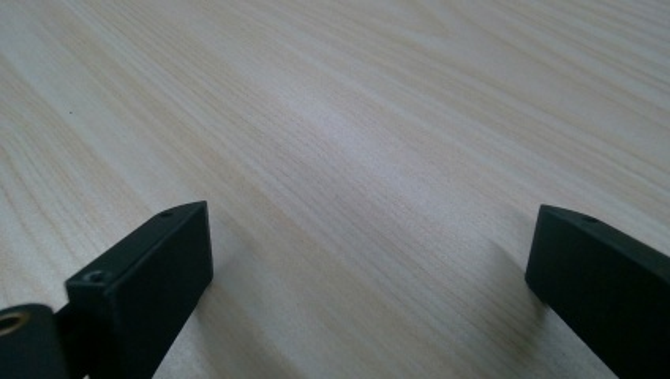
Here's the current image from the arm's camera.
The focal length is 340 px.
which one closer to camera, the point at 173,22 or the point at 229,267? -> The point at 229,267
Compute the depth difference, the point at 361,152 minus the point at 454,343. -> 28 mm
What distance separates the point at 206,105 from the camera? -> 128 mm
